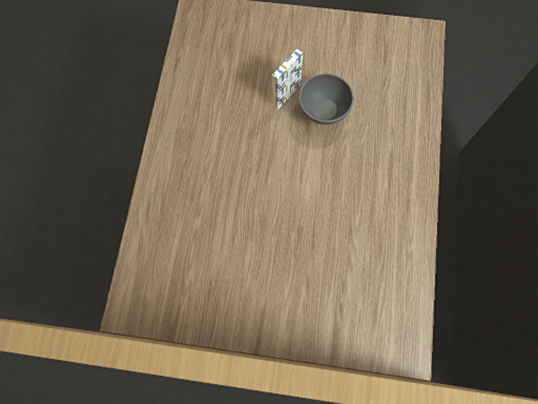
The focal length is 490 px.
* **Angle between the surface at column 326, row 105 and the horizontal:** 0 degrees
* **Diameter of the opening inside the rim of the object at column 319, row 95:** 4.1 inches
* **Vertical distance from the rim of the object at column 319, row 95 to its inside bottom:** 1.9 inches
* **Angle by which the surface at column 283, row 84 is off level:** 90 degrees
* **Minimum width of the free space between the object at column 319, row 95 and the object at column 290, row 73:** 0.8 inches
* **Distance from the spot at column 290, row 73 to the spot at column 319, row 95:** 4.1 inches
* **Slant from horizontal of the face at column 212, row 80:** 0 degrees
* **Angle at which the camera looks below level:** 72 degrees
